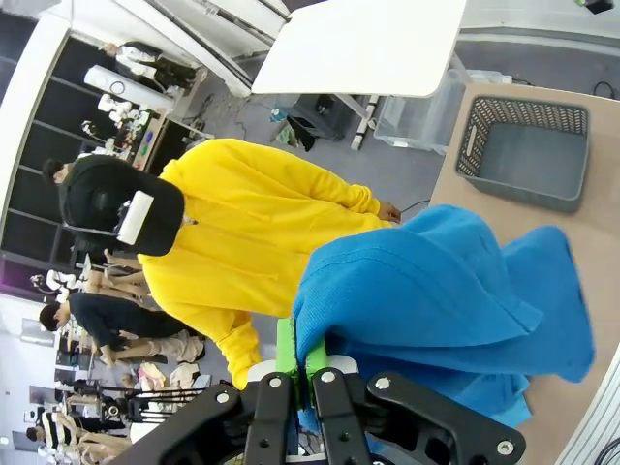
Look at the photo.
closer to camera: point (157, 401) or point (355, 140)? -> point (157, 401)
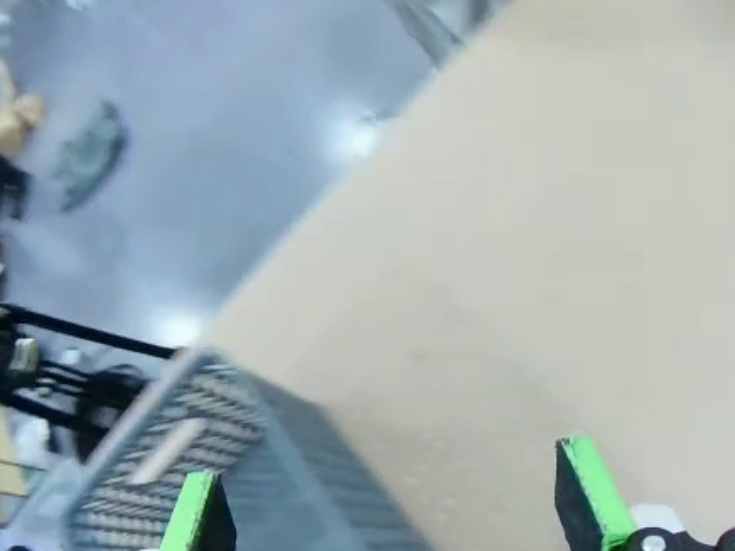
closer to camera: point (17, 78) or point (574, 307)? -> point (574, 307)
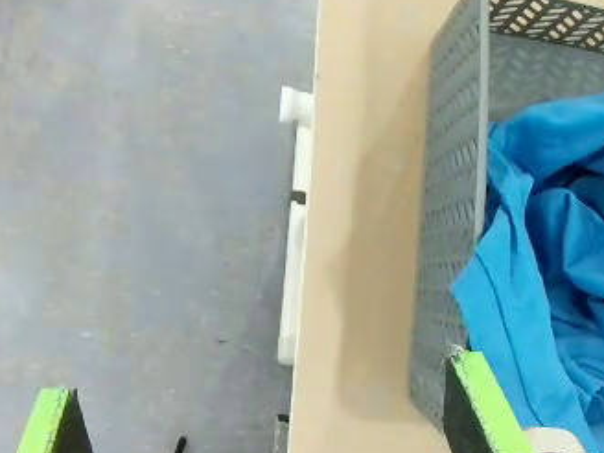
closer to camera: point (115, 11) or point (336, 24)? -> point (336, 24)
